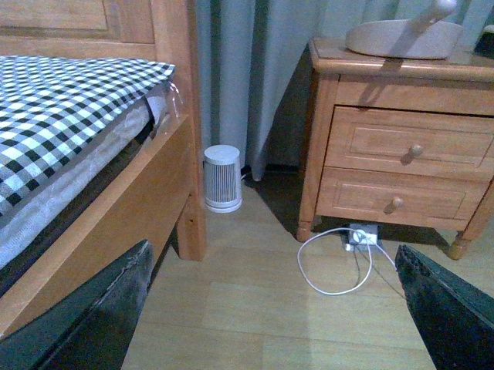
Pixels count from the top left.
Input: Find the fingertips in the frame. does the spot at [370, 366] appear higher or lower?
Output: lower
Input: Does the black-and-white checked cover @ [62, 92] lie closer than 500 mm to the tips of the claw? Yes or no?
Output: yes
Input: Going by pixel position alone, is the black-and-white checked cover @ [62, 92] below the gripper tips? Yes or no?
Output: no
